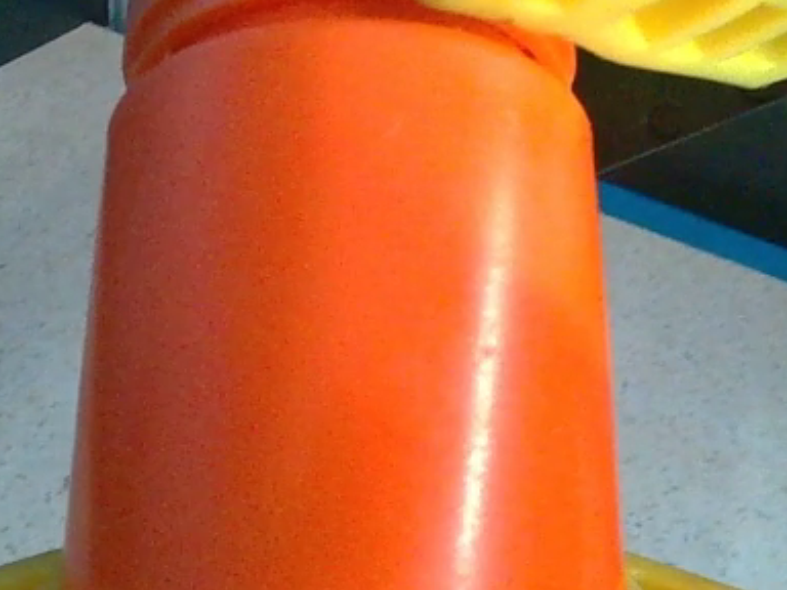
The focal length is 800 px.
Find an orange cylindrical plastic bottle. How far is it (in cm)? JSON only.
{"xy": [349, 570], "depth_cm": 5.6}
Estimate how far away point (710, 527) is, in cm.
39.8
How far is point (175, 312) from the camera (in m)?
0.06
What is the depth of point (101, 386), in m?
0.07
